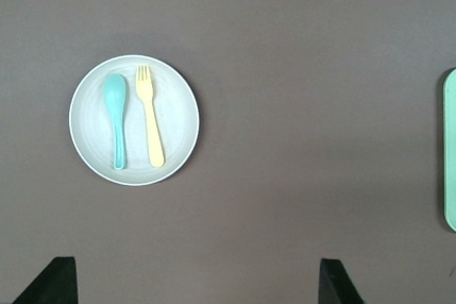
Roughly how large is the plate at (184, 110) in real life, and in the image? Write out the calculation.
Physical size ≈ 20.2 cm
Opposite edges: (68, 120), (199, 120)
Size in the image = 199 − 68 = 131 px
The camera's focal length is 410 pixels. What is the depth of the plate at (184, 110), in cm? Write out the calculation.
Distance = focal length × physical size ÷ size in the image = 410 × 20.2 ÷ 131 = 63.2 cm
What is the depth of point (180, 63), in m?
0.640
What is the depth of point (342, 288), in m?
0.126
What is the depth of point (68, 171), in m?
0.651
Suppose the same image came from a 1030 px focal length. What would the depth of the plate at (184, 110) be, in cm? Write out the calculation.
Distance = focal length × physical size ÷ size in the image = 1030 × 20.2 ÷ 131 = 158.8 cm
